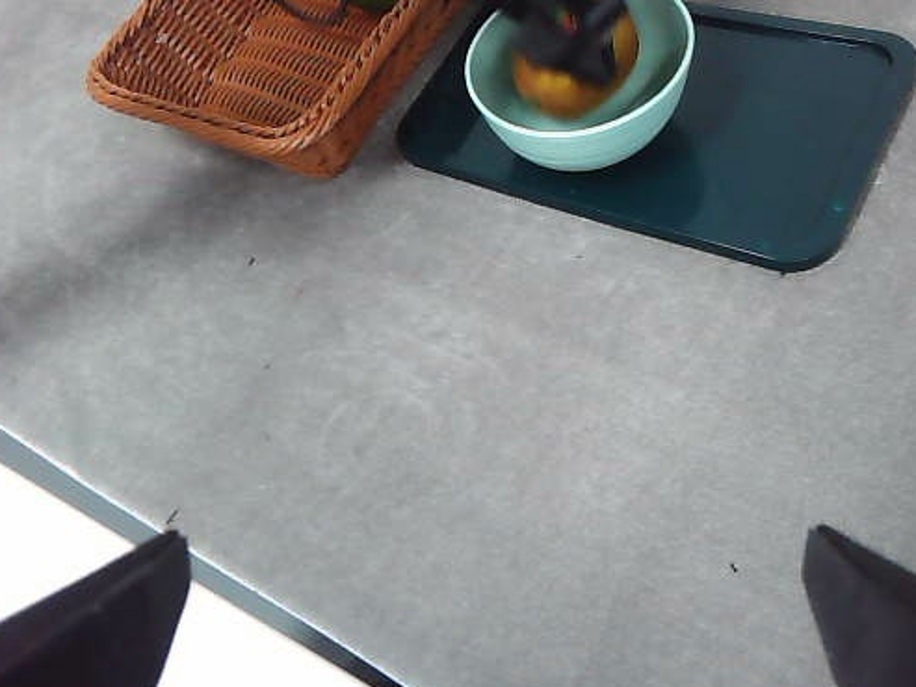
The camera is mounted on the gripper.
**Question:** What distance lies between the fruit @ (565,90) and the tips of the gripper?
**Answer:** Estimated at 36 cm.

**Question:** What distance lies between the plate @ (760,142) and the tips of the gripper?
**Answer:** Estimated at 38 cm.

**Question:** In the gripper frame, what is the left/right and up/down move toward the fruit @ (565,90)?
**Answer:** It's 4 cm to the right and 4 cm up.

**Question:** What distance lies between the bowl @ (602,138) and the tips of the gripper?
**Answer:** Estimated at 33 cm.

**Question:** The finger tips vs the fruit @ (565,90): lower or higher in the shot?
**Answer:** The finger tips are lower in the shot.

